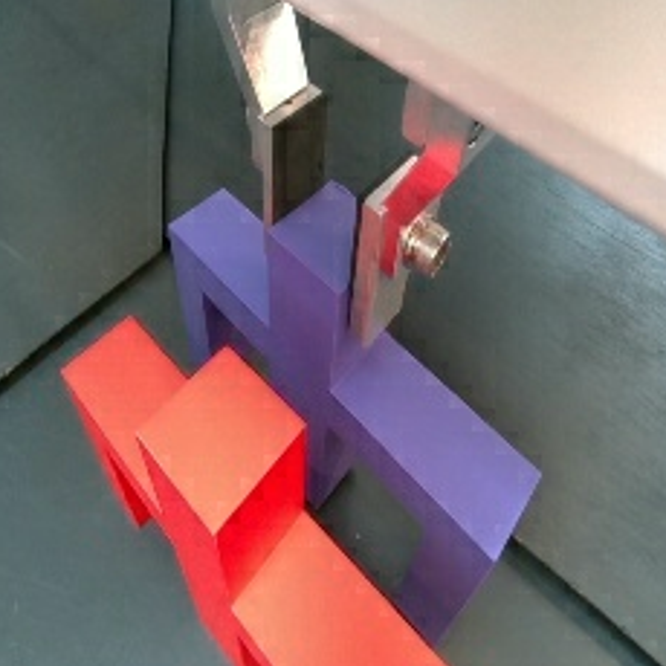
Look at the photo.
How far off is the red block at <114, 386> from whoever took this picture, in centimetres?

16.1 cm.

